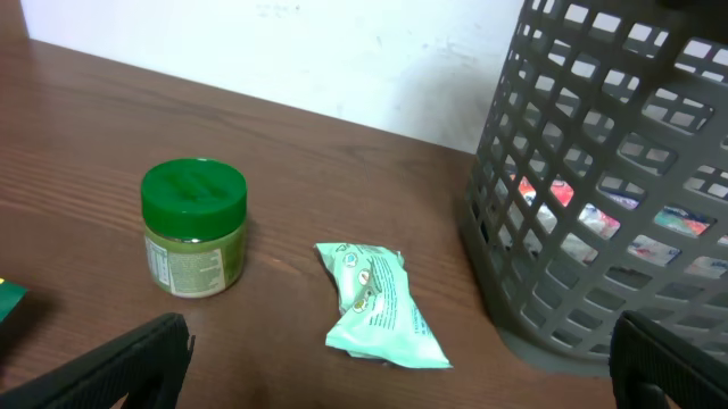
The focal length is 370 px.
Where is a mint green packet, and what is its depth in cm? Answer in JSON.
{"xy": [380, 330], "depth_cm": 24.0}
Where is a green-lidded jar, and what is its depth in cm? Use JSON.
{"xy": [193, 188], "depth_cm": 24.3}
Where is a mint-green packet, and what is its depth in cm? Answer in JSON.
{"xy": [11, 291], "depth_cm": 19.7}
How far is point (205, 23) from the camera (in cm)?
53.9
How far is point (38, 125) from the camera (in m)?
0.396
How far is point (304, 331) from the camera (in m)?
0.271
